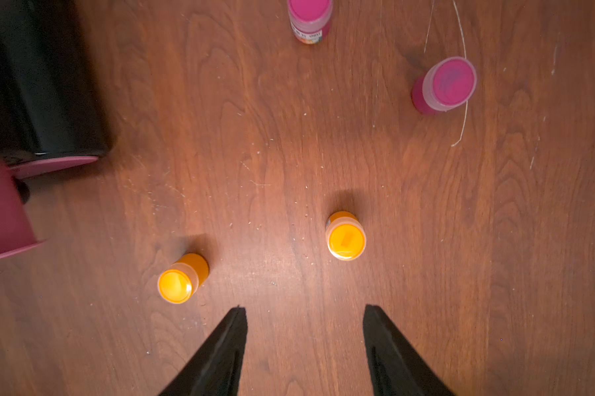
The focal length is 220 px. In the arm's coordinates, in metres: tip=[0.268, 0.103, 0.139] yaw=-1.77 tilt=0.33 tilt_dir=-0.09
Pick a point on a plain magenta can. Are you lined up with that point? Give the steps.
Plain magenta can: at (446, 84)
Going straight down, the gripper lands at: (316, 231)
Gap right in the image ≈ 0.095 m
Gap up in the image ≈ 0.118 m
Image right, in the arm's axes = (cos(yaw), sin(yaw)) = (cos(-1.77), sin(-1.77)) = (-0.198, -0.980)
Image up, in the arm's axes = (-sin(yaw), cos(yaw)) = (0.980, -0.198)
Move = gap right × image right + gap up × image up = 0.095 × (-0.198, -0.980) + 0.118 × (0.980, -0.198) = (0.097, -0.116) m
Goal = tip + move = (0.268, 0.103) + (0.097, -0.116) = (0.365, -0.013) m
Distance to move = √(0.097² + (-0.116)²) = 0.151 m
Lined up (within 0.02 m)? 0.151 ≥ 0.02, so no
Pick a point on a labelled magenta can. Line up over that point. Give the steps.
Labelled magenta can: at (310, 18)
Going straight down, the gripper lands at: (316, 231)
Gap right in the image ≈ -0.006 m
Gap up in the image ≈ 0.161 m
Image right, in the arm's axes = (cos(yaw), sin(yaw)) = (cos(-1.77), sin(-1.77)) = (-0.198, -0.980)
Image up, in the arm's axes = (-sin(yaw), cos(yaw)) = (0.980, -0.198)
Move = gap right × image right + gap up × image up = -0.006 × (-0.198, -0.980) + 0.161 × (0.980, -0.198) = (0.159, -0.026) m
Goal = tip + move = (0.268, 0.103) + (0.159, -0.026) = (0.427, 0.077) m
Distance to move = √(0.159² + (-0.026)²) = 0.161 m
Lined up to begin with (within 0.02 m)? 0.161 ≥ 0.02, so no
